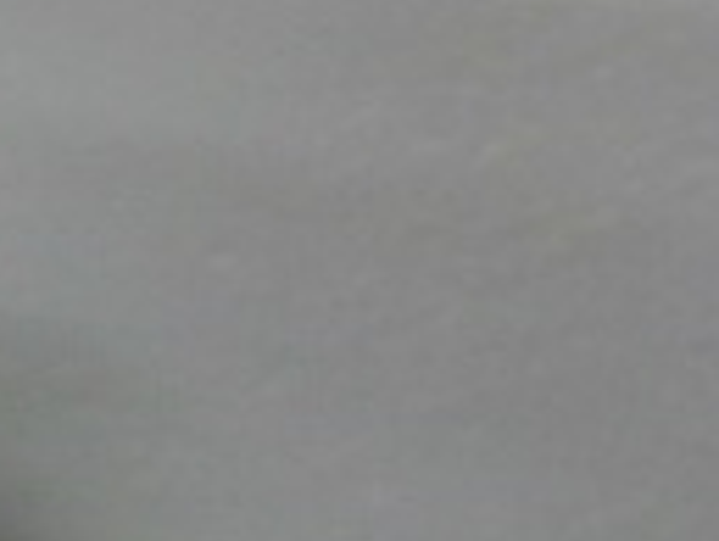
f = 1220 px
Query: I want the one farther from the camera, the spot at pixel (47, 2) or the spot at pixel (588, 448).
Result: The spot at pixel (47, 2).
Query: Tell me the distance from the camera to the spot at pixel (320, 287). Roughly is fine.
Result: 110 mm.
Query: The spot at pixel (359, 186) to the spot at pixel (320, 287), how far? Roughly is fine.
Result: 11 mm.
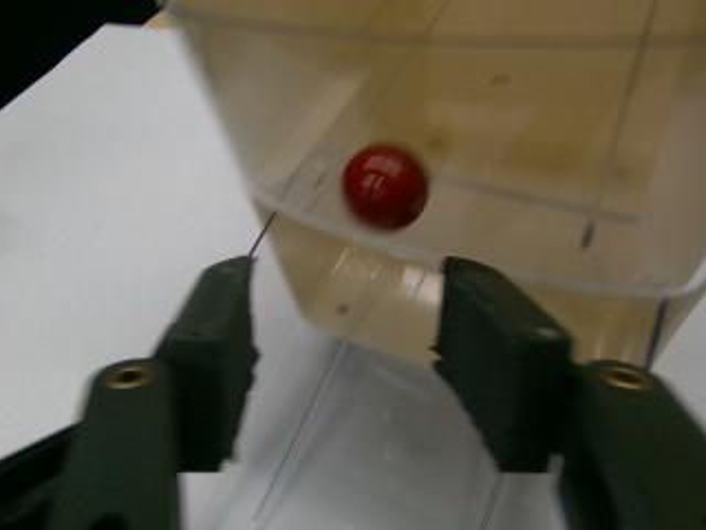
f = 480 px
Query: I want the one farther from the camera, the spot at pixel (378, 425) or the spot at pixel (31, 56).
Result: The spot at pixel (31, 56).
Query: Tell me the distance from the camera to the spot at pixel (58, 312). Roughly is fine.
Result: 271 mm.
Query: The spot at pixel (420, 420) to the spot at pixel (7, 438), how far? Roughly is fine.
Result: 204 mm.
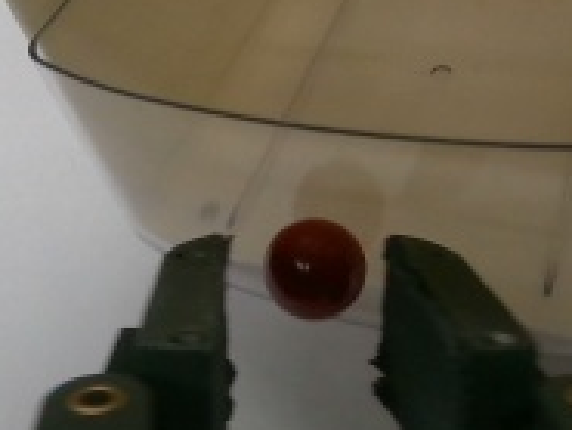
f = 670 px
Query: I want the one farther from the camera, the spot at pixel (63, 233) or the spot at pixel (459, 218).
Result: The spot at pixel (63, 233).
Query: Tell me the distance from the camera to the spot at pixel (409, 224). Roughly is fine.
Result: 167 mm.
Query: The spot at pixel (10, 23) to the spot at pixel (29, 286), how far? Roughly is fine.
Result: 147 mm.
